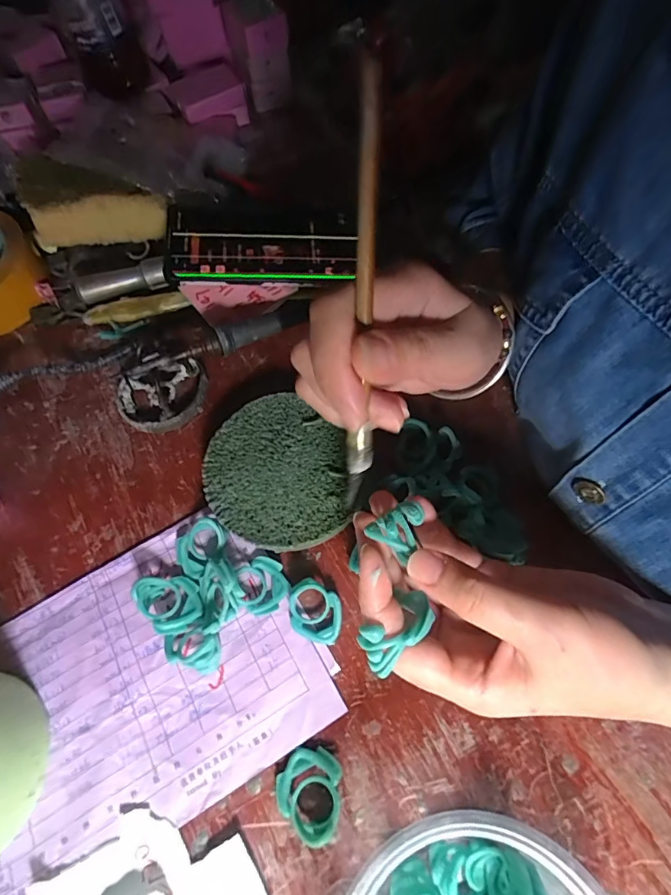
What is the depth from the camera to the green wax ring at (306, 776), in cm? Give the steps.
Edges: (317, 745), (313, 849)
True span across the view: about 5.2 cm
Span in the image = sqrt((317 - 313)^2 + (849 - 745)^2) = 104 px
Focal length: about 460 px
Depth = focal length * true span / span in the image = 460 * 5.2 / 104 = 23.0 cm
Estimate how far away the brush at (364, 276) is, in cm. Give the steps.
Edges: (367, 48), (358, 492)
True span across the view: about 16.7 cm
Span in the image = sqrt((367 - 358)^2 + (492 - 48)^2) = 444 px
Depth = focal length * true span / span in the image = 460 * 16.7 / 444 = 17.3 cm
